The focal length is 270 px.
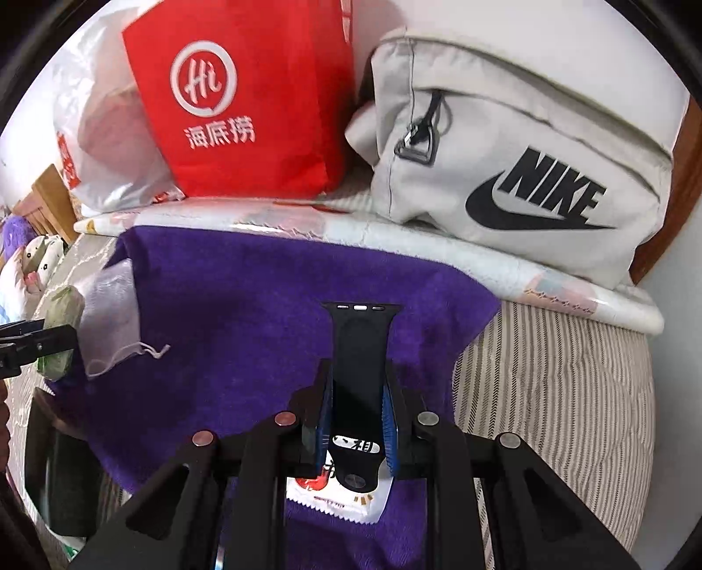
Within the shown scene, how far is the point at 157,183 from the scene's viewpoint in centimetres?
27.3

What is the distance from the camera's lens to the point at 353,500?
0.387 ft

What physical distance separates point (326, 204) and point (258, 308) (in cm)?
13.9

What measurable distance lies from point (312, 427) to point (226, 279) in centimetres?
17.9

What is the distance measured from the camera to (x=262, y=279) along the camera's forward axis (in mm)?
204

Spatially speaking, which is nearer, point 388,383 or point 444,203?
point 388,383

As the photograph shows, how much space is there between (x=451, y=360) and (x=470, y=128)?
161mm

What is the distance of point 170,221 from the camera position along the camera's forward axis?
219 mm

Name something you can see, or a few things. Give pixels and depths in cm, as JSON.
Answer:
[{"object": "grey Nike bag", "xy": [505, 167], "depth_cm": 15.6}, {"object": "black watch strap", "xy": [360, 342], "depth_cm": 10.4}, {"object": "small white sachet", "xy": [338, 496], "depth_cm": 12.1}, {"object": "rolled sheet", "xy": [351, 233], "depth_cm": 19.7}]

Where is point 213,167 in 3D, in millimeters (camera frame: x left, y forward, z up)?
(163, 249, 148)

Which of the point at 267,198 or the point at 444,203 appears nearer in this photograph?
the point at 444,203

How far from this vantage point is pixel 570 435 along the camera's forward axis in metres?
0.14

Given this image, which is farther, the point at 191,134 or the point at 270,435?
the point at 191,134

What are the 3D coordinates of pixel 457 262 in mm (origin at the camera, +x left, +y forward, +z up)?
(-72, 184, 26)

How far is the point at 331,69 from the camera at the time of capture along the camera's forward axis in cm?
17.2

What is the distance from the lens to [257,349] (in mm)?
182

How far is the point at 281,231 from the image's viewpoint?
201 millimetres

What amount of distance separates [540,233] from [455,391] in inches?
5.44
